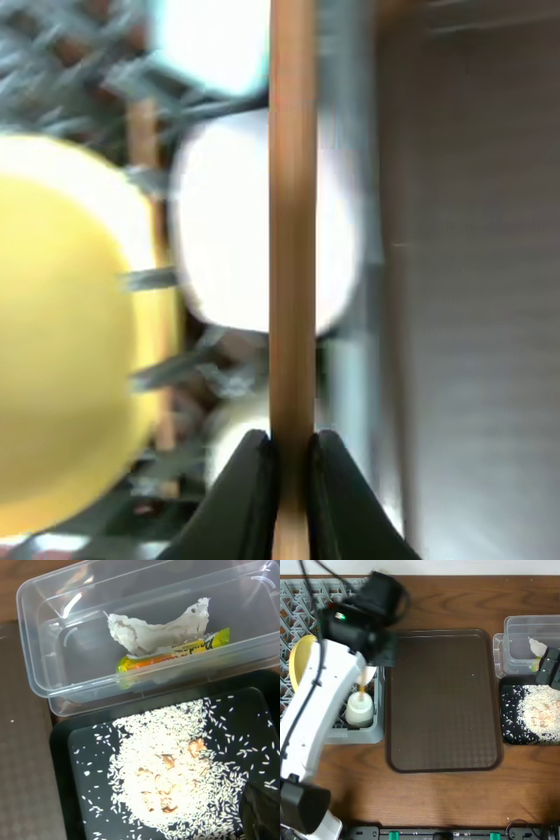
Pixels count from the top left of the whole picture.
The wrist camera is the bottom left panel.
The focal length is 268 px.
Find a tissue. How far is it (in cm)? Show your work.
Location: (157, 627)
Endpoints: (113, 638), (207, 621)
Size in the image = √((207 − 113)² + (638 − 621)²) = 96 px
Real size ≈ 11.6 cm
Distance from the camera = focal length × real size ÷ size in the image = 268 × 11.6 ÷ 96 = 32.4 cm
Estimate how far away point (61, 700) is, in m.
0.352
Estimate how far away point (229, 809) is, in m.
0.304
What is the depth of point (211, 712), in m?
0.328
